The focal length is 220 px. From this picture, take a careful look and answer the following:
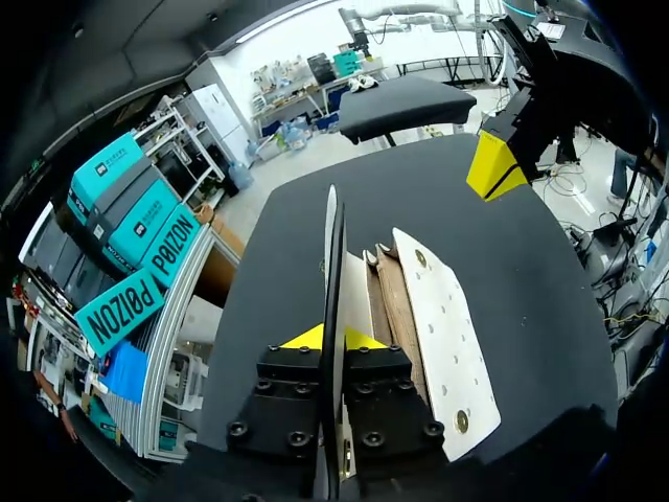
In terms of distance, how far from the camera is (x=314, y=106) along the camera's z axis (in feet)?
11.535

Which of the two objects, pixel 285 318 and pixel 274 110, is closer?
pixel 285 318

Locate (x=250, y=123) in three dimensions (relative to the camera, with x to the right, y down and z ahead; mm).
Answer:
(-1653, -2478, 3646)

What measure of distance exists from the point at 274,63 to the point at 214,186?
2723 millimetres

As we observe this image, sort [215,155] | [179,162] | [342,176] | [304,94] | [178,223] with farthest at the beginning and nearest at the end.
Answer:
1. [304,94]
2. [215,155]
3. [179,162]
4. [178,223]
5. [342,176]

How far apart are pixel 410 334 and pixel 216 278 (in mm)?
1097

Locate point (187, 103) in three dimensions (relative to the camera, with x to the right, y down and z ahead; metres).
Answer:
(-2.383, -2.382, 2.409)

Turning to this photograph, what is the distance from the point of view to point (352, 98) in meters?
1.334

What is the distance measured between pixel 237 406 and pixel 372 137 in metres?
1.081

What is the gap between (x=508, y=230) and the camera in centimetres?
29.1

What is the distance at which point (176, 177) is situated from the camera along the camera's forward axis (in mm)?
2310

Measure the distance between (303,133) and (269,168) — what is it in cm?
83.2

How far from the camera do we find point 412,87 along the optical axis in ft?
3.523

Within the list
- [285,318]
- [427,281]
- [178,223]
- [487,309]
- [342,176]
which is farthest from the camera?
[178,223]

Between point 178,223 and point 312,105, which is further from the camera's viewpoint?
point 312,105

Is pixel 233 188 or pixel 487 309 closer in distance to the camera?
pixel 487 309

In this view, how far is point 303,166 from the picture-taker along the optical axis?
2727 millimetres

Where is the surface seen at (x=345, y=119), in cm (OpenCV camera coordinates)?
(5.8, -66.1, 99.1)

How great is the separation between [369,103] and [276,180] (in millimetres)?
1979

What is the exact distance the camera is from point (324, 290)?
0.378 m

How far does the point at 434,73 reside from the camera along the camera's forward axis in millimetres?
2760

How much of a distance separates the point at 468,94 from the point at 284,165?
272.7 centimetres

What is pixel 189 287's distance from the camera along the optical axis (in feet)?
2.335
